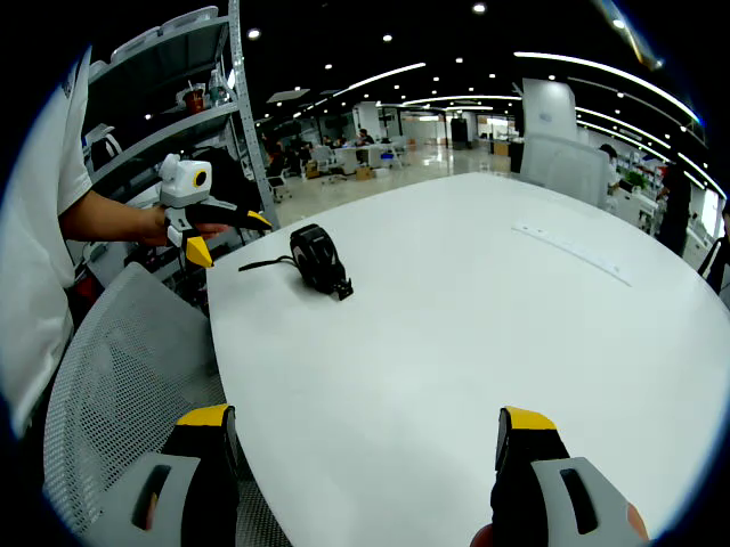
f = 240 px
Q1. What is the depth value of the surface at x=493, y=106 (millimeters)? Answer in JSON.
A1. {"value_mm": 4037}

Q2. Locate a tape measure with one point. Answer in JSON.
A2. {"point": [318, 259]}

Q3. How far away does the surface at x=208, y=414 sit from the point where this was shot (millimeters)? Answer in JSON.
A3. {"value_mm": 86}

